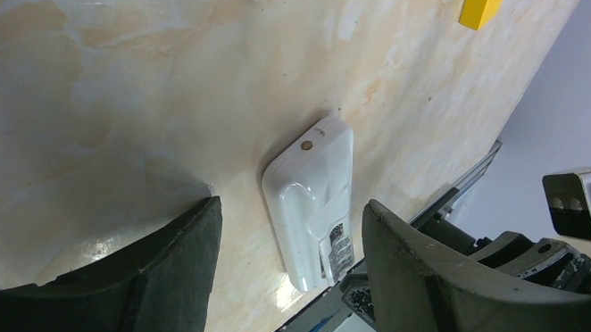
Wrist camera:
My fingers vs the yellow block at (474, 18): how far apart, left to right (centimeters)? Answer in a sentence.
Measured left/right from the fingertips, the yellow block at (474, 18) sits 11.2cm right.
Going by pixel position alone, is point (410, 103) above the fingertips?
Yes.
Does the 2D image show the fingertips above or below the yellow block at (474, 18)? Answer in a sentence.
The fingertips appear below the yellow block at (474, 18) in the 2D image.
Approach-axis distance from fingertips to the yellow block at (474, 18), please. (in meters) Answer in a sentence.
The axial distance from the jaws to the yellow block at (474, 18) is 0.132m.
